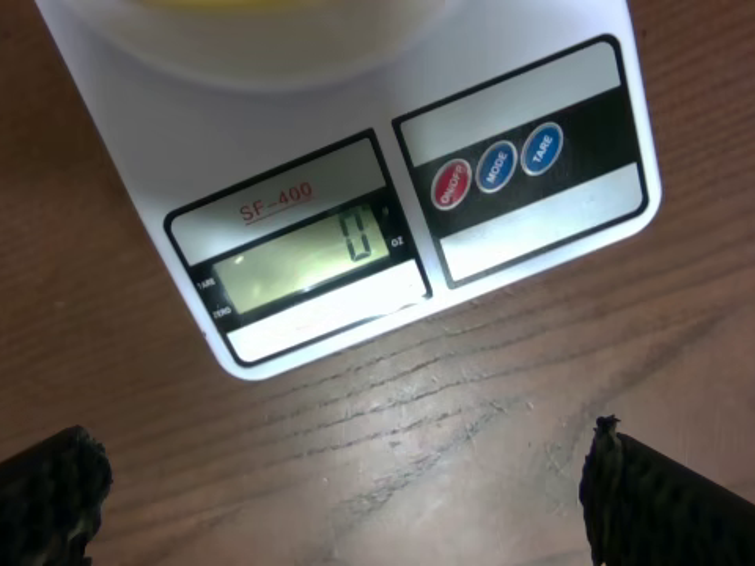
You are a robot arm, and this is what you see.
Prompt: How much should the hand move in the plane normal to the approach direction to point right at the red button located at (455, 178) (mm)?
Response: You'd move 33 mm right and 33 mm up.

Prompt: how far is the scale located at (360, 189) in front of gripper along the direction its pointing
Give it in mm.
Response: About 78 mm.

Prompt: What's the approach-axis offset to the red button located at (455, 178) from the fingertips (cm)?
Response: 8.1 cm along the approach axis.

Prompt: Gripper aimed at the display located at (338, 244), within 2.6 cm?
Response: Yep.

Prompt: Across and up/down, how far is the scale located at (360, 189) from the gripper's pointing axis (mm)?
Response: You'd move 5 mm right and 30 mm up.

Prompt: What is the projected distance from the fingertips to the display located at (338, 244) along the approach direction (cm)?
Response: Roughly 7.6 cm ahead of the tips.

